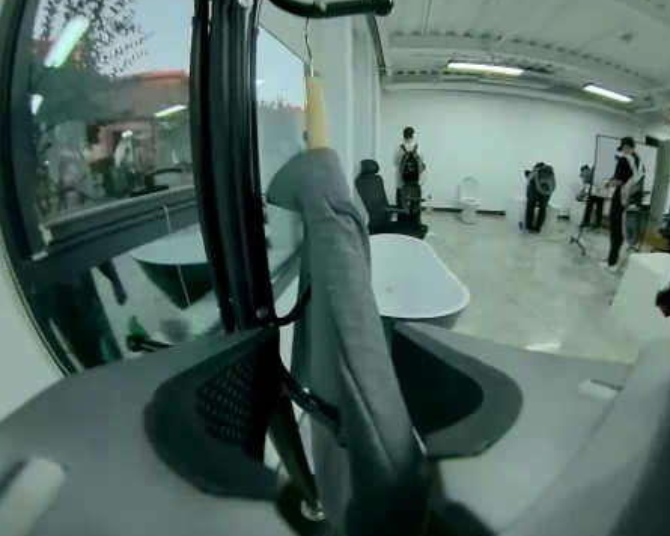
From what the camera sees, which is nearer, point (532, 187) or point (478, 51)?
point (478, 51)

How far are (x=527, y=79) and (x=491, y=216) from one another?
2683mm

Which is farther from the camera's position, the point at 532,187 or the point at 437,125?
the point at 437,125

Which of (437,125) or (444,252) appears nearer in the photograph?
(444,252)

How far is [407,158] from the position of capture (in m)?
2.989

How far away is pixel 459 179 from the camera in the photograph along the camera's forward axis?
375.4 centimetres

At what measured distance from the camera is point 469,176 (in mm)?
3675

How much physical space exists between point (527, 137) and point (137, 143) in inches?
207.51

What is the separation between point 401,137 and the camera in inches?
144.28

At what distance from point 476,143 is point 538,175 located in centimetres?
126.6

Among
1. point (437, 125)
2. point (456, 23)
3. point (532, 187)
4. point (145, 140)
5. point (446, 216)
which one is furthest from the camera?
point (446, 216)

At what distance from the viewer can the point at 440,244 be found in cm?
293.2

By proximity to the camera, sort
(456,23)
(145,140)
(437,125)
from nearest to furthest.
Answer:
(145,140) → (456,23) → (437,125)

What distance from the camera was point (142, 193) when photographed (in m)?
0.457

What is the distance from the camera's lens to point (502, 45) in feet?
5.450

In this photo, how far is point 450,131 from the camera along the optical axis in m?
3.378

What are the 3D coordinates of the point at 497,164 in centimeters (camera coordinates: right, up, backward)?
(308.8, 180.8, -341.1)

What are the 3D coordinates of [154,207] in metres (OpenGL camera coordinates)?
(-0.476, 0.139, -0.489)

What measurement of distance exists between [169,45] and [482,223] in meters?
4.631

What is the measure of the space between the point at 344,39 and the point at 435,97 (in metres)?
3.182

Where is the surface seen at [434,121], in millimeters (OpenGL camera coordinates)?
(1849, 2613, -3368)

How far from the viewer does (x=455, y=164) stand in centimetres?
364.3

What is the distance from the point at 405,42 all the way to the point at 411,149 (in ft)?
5.126
